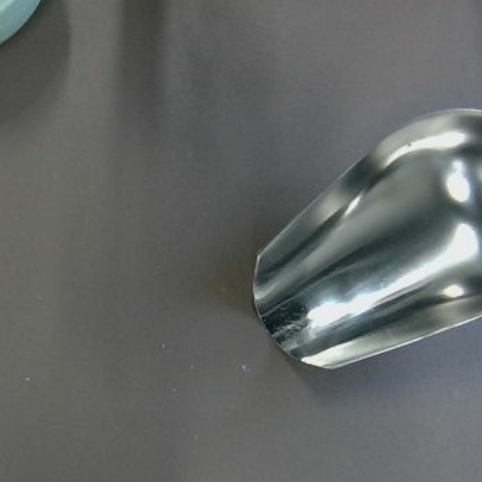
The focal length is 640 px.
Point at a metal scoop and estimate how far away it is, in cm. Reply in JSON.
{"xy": [413, 241], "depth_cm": 31.4}
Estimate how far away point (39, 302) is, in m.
0.348
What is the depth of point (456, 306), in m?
0.303
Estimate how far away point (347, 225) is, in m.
0.319
